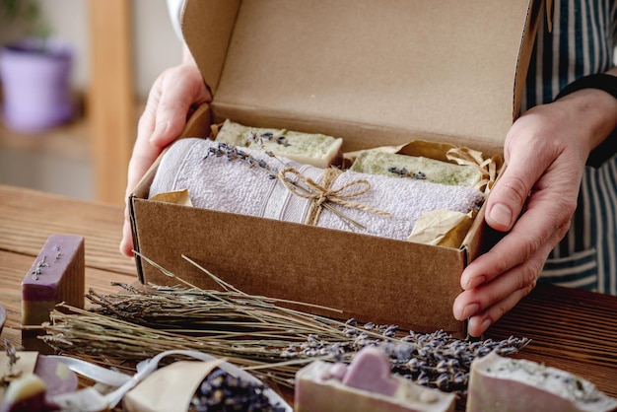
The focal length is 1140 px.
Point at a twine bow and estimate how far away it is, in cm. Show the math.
Position in the image: (328, 194)
Edges: (277, 176), (390, 215)
Size in pixels = sqrt((390 - 277)^2 + (215 - 176)^2) = 120 px
Physical size: about 8.1 cm
Depth = focal length * physical size / size in pixels = 1140 * 8.1 / 120 = 77.0 cm
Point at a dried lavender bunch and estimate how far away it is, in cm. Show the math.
Position in the image: (411, 353)
Edges: (283, 351), (525, 345)
Size in pixels = sqrt((525 - 283)^2 + (351 - 345)^2) = 242 px
Physical size: about 14.5 cm
Depth = focal length * physical size / size in pixels = 1140 * 14.5 / 242 = 68.3 cm
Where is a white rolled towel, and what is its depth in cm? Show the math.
Position in the image: (289, 206)
Edges: (156, 173), (475, 209)
Size in pixels = sqrt((475 - 156)^2 + (209 - 173)^2) = 321 px
Physical size: about 22.2 cm
Depth = focal length * physical size / size in pixels = 1140 * 22.2 / 321 = 78.8 cm
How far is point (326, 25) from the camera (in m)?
0.937
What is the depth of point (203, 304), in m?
0.730
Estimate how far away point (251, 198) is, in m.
0.788
